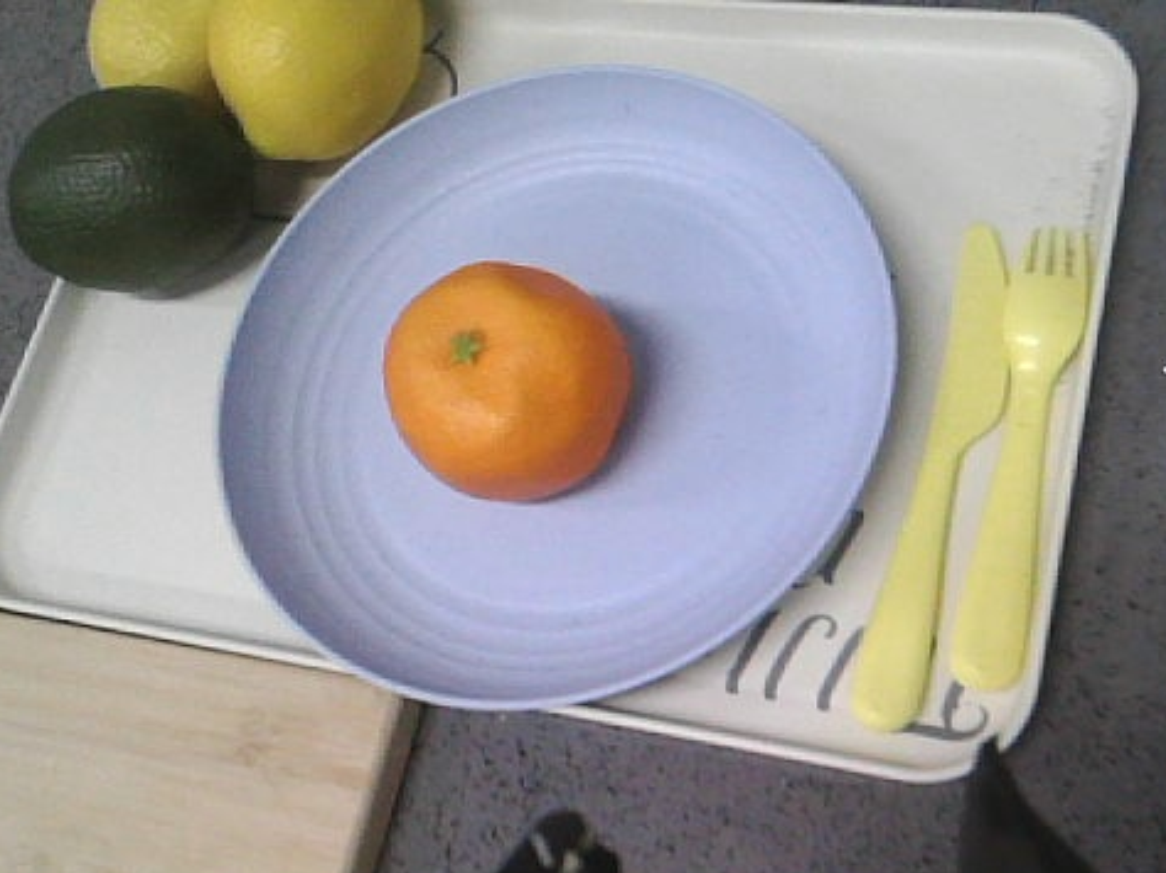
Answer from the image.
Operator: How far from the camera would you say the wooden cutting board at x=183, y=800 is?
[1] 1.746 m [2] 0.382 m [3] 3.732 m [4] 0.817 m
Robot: 2
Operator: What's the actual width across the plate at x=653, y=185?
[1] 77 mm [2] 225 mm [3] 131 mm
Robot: 2
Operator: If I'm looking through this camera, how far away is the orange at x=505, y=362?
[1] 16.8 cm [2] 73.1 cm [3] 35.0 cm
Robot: 3
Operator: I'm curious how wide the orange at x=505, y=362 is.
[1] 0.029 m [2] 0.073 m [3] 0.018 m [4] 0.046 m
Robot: 2
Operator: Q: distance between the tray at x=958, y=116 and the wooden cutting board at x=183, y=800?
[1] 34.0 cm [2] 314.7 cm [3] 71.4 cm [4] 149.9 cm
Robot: 1
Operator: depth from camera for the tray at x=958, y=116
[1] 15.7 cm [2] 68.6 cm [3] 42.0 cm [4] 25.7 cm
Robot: 3
